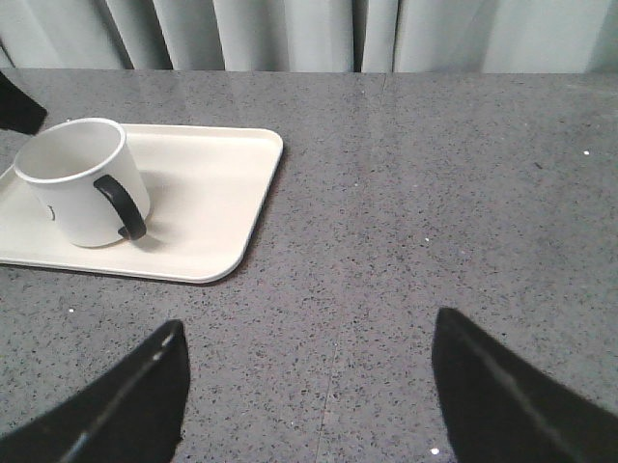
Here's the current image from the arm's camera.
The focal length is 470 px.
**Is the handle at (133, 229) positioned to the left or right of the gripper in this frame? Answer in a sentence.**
Aligning the TCP with the handle at (133, 229) requires a shift to the left.

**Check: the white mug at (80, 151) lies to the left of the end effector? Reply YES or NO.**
YES

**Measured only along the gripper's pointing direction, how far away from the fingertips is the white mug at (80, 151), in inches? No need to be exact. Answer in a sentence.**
In the gripper's forward direction, the gap from the tips to the white mug at (80, 151) measures 14 inches.

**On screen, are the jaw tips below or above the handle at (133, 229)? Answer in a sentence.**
The jaw tips appear below the handle at (133, 229) in the picture.

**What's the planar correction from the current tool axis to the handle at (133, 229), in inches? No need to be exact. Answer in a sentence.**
In the tool frame, pointing the fingers straight at the handle at (133, 229) calls for a shift of 6 inches left and 3 inches down.

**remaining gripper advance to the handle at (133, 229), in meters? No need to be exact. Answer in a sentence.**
Along the tool axis, the handle at (133, 229) sits beyond the tool tip by 0.28 meters.

